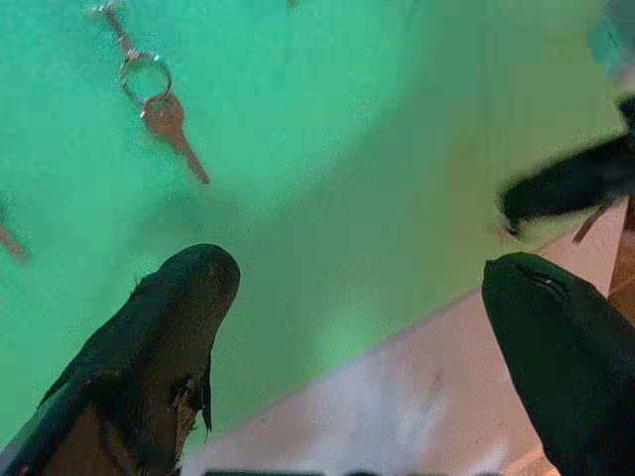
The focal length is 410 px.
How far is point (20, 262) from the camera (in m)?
0.195
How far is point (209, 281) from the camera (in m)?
0.086
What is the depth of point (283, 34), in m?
0.208
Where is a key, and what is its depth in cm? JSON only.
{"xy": [164, 114], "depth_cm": 19.5}
